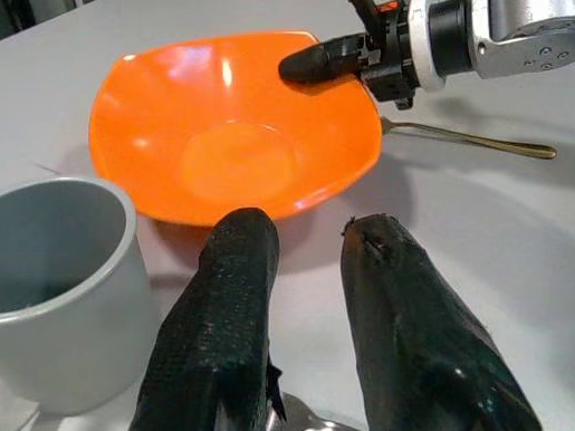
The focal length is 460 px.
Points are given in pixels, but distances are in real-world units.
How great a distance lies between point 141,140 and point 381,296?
0.986 ft

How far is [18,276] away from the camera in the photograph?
0.22 metres

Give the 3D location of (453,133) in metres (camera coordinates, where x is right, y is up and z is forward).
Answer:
(0.145, 0.072, 0.400)

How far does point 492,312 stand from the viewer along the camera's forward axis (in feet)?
0.86

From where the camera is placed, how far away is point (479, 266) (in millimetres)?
288

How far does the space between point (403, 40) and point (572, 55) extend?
10.0 cm

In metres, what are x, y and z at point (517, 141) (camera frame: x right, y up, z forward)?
(0.197, 0.064, 0.396)

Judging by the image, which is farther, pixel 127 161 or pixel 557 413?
pixel 127 161

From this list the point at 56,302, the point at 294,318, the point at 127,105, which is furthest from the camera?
the point at 127,105

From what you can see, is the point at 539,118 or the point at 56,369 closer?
the point at 56,369

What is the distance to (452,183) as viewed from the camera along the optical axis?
0.34 meters

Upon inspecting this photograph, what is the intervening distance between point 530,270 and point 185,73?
292 mm

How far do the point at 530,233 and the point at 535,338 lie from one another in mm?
86

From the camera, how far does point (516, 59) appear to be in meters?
0.29

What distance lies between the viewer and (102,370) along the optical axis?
0.20 m

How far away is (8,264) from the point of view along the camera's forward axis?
21.4 centimetres

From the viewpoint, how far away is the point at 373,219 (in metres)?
0.09

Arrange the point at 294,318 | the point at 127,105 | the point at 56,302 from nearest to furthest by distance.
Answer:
1. the point at 56,302
2. the point at 294,318
3. the point at 127,105

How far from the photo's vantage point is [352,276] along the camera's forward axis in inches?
3.42

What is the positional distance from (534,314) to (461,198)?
99mm

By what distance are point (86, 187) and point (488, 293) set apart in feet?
0.75

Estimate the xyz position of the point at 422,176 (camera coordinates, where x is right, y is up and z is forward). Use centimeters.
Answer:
(10.2, 2.9, 34.7)

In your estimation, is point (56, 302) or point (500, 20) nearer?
point (56, 302)
